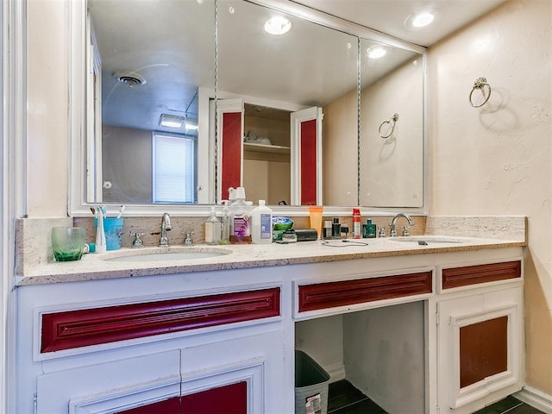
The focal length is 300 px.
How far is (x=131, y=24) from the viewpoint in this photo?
1356mm

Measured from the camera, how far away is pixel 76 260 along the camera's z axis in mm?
912

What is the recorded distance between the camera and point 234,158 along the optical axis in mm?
1550

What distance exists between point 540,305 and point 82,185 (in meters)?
2.17

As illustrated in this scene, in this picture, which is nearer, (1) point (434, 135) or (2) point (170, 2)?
(2) point (170, 2)

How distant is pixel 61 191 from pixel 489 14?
7.55 feet

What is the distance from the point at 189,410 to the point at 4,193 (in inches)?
27.3

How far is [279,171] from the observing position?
1.66 m

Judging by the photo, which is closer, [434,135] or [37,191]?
[37,191]

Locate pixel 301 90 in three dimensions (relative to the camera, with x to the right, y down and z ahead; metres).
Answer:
(0.15, -0.67, 1.74)

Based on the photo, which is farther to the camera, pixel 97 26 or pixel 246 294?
pixel 97 26

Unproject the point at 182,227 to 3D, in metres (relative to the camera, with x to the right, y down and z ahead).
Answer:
(-0.43, 0.09, 1.39)

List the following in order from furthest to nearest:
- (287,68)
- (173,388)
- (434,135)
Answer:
(434,135), (287,68), (173,388)

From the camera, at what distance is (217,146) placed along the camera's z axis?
1515mm

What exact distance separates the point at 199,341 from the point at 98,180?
33.4 inches

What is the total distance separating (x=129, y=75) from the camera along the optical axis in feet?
4.43

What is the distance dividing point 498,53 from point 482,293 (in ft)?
4.21

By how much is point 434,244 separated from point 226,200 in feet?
3.65

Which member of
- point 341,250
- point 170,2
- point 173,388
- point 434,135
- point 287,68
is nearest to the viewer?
point 173,388

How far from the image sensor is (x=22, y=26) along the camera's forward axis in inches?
27.7

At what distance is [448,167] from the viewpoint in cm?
193

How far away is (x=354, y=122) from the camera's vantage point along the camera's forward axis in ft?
6.32

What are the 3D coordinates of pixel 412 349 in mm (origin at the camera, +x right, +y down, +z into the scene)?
(597, 623, 1330)
